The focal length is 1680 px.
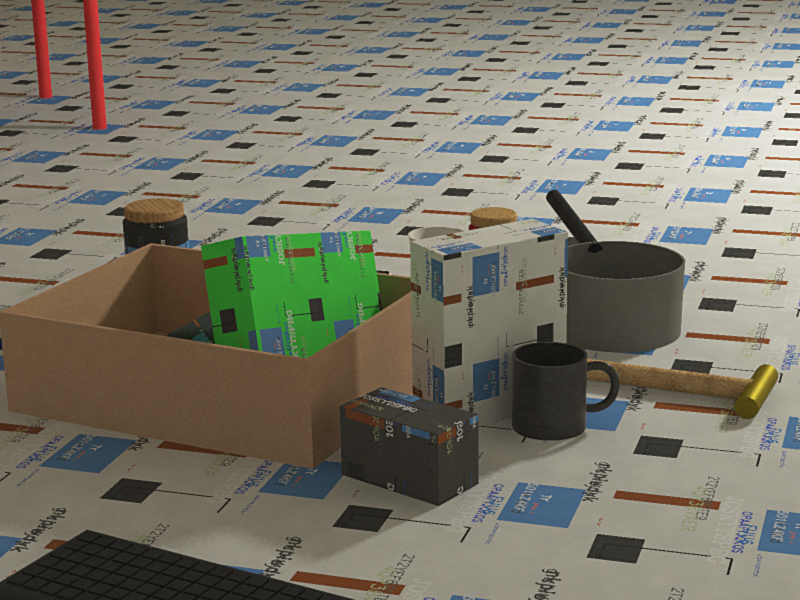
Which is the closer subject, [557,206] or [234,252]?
[234,252]

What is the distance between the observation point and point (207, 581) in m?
1.483

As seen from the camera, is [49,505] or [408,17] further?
[408,17]

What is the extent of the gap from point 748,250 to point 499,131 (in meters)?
0.902

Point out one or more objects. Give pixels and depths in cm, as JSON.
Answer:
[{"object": "box", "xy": [410, 445], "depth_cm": 166.4}]

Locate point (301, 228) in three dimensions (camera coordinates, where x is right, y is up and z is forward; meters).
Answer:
(-0.155, 0.113, 2.641)

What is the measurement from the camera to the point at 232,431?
5.866ft

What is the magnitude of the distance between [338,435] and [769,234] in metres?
1.019

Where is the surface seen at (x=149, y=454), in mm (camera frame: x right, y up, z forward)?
(-268, -166, 1798)

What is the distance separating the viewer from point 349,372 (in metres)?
1.802

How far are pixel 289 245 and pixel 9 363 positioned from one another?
0.350 m

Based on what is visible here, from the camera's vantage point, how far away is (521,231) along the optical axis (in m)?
1.853

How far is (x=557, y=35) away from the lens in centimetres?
436.7

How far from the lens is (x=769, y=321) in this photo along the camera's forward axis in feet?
7.134

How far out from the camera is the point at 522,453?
1782mm

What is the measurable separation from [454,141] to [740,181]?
0.593m

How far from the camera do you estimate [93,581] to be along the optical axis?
58.55 inches

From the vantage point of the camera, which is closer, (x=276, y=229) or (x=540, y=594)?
(x=540, y=594)
